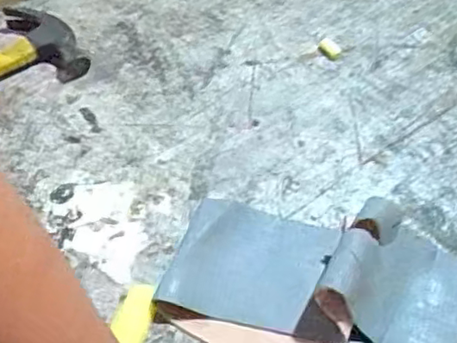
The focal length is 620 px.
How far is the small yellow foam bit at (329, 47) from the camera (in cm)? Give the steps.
Edges: (320, 41), (339, 56)
Physical span ≈ 2.5 cm
Span in the image = √((339 − 320)² + (56 − 41)²) = 24 px
Depth = focal length × physical span ÷ span in the image = 620 × 2.5 ÷ 24 = 64.6 cm
